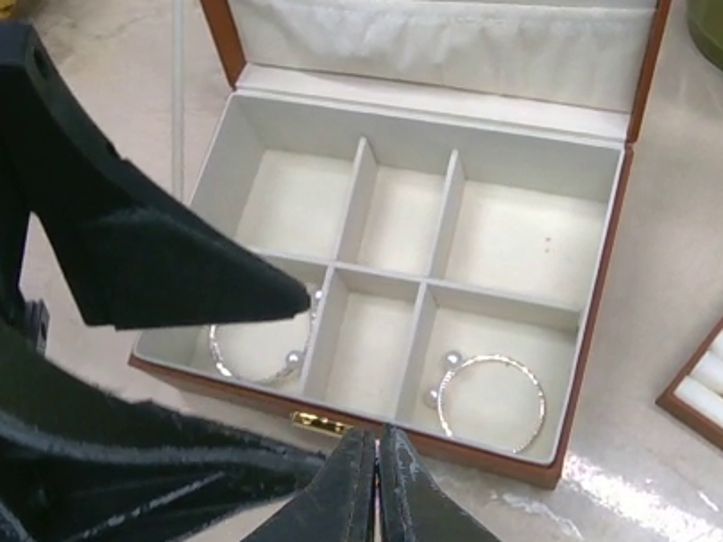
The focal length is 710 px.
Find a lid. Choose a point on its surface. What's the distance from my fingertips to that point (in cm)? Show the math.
Where the fingertips would meet: pixel (376, 442), depth ~ 14.9 cm
Lid: pixel (530, 8), depth ~ 32.4 cm
Ahead = object depth - fingertip depth = 32.4 - 14.9 = 17.5 cm
Right of the fingertips ~ 7.0 cm
Down from the fingertips ~ -18.0 cm
Total distance = sqrt(ahead**2 + right**2 + down**2) = sqrt(17.5**2 + 7.0**2 + (-18.0)**2) = 26.1 cm
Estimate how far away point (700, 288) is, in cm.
38.4
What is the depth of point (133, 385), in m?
0.435
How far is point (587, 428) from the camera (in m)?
0.376
